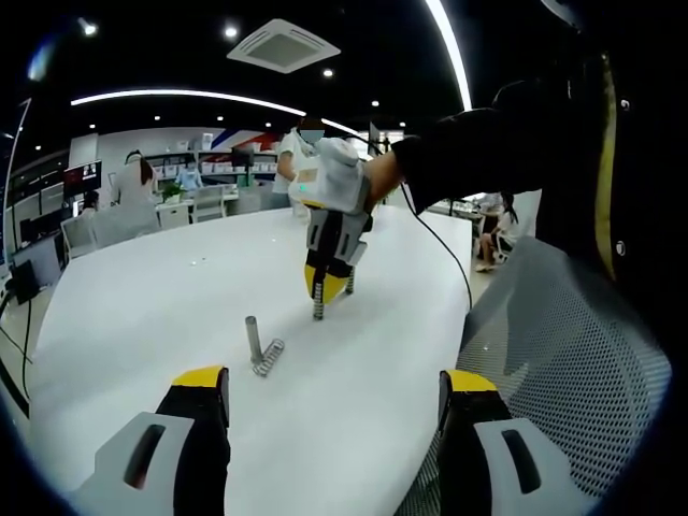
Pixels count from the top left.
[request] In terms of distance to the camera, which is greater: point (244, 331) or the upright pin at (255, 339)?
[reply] point (244, 331)
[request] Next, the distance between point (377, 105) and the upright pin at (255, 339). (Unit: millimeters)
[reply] about 5126 millimeters
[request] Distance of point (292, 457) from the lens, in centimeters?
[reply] about 13 centimeters
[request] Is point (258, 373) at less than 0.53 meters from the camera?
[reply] yes
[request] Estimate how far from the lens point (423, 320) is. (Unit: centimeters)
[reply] about 33 centimeters
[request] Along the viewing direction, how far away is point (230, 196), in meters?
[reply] about 2.74 meters
